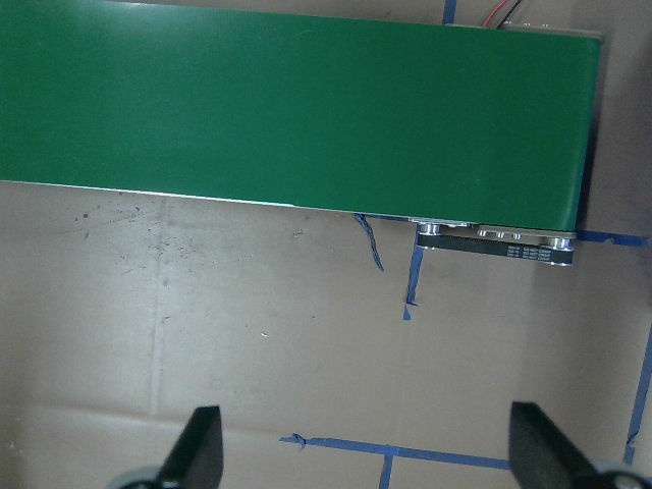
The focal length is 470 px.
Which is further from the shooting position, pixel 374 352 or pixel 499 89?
pixel 374 352

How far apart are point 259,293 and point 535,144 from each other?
0.927 ft

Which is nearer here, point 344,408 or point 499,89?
point 499,89

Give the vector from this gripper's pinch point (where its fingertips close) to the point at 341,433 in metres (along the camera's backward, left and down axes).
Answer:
(-0.324, -0.002, 0.136)

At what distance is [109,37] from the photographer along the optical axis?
378mm

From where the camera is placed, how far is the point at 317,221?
0.460 meters

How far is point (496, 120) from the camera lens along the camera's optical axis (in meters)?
0.373

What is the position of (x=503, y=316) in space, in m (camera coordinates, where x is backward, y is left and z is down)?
(-0.463, -0.172, 0.070)

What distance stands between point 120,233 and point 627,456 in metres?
0.555

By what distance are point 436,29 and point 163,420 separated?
1.477 feet

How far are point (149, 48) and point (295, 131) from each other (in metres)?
0.134

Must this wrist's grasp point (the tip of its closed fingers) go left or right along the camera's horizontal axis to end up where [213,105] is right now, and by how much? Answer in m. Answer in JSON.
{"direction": "left", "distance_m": 0.104}

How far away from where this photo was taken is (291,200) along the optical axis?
385 mm

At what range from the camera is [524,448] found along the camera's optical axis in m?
0.134

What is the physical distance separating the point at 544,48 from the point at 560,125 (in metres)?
0.061

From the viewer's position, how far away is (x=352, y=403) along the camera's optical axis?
18.92 inches

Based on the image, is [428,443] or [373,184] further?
[428,443]

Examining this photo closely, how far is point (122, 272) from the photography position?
475mm

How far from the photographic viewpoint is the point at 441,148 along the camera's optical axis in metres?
0.377

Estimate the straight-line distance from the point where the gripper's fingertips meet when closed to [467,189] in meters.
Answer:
0.261

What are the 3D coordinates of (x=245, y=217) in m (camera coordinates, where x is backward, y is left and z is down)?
(-0.462, 0.081, -0.026)

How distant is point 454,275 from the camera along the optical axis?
460 mm

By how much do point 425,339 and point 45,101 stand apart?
15.70 inches

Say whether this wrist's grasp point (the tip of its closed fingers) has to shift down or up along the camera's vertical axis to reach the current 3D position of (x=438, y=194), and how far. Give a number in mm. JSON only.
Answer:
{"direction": "up", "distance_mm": 98}

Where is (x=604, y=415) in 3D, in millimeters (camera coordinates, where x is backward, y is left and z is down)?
(-470, -276, 170)
